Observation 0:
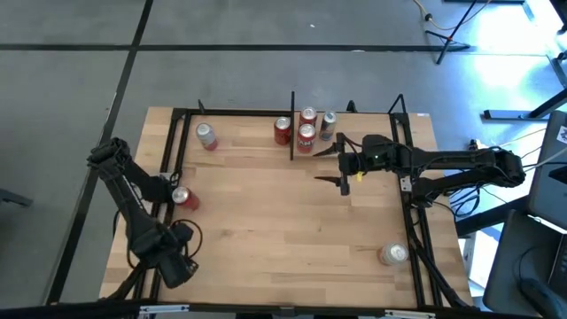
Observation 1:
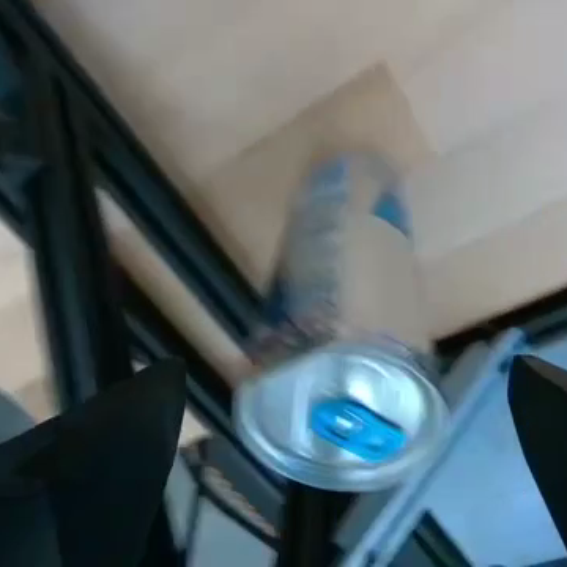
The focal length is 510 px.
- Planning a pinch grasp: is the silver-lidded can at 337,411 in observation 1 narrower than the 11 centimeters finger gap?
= Yes
